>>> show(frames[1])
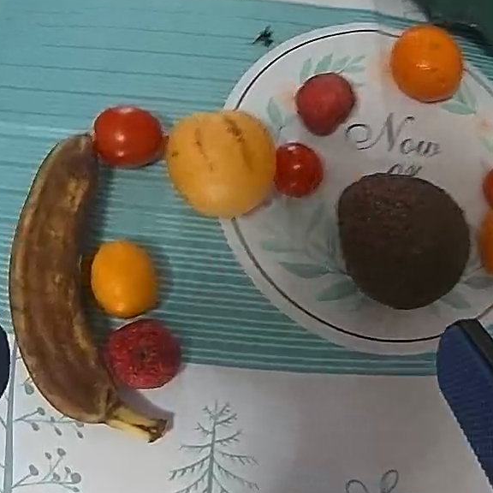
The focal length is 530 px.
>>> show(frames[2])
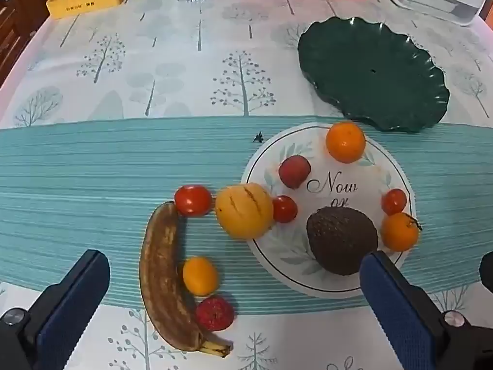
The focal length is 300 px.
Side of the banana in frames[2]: left.
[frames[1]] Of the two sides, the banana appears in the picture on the left.
